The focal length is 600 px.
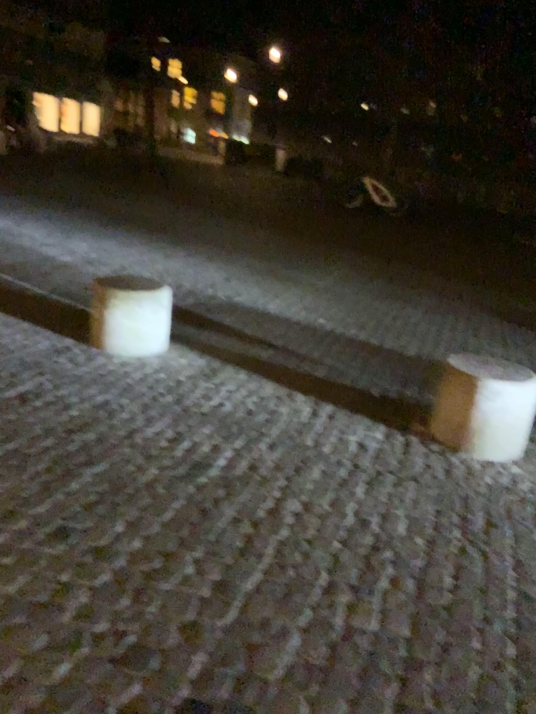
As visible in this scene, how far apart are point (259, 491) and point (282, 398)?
3.45 feet

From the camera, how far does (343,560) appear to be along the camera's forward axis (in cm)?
216

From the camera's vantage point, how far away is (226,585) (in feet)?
6.37

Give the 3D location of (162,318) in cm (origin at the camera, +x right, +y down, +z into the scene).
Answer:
(-68, -20, 391)

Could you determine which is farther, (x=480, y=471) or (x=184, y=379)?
(x=184, y=379)

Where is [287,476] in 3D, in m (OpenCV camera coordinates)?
(0.09, 0.57, 2.70)

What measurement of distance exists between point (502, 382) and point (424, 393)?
780 millimetres

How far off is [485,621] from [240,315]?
338 centimetres

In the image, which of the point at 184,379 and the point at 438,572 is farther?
the point at 184,379

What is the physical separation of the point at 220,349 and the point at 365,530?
2083mm

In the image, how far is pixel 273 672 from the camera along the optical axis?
1.65 m

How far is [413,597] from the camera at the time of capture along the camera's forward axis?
2029 mm

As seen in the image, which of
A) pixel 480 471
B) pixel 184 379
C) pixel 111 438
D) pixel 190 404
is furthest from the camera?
pixel 184 379

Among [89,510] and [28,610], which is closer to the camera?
[28,610]

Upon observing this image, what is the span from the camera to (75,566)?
1.93 metres

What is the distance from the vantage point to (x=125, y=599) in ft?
5.97

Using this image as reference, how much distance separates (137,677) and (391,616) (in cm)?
82

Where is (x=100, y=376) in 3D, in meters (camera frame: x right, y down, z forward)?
(-0.96, 0.16, 3.47)

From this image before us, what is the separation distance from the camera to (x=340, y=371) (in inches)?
161

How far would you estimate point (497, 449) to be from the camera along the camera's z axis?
10.0 ft

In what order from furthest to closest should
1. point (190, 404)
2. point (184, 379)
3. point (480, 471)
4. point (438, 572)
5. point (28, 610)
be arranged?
point (184, 379)
point (190, 404)
point (480, 471)
point (438, 572)
point (28, 610)

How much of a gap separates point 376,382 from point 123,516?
2.19 m

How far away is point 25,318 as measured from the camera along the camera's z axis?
4.28 m
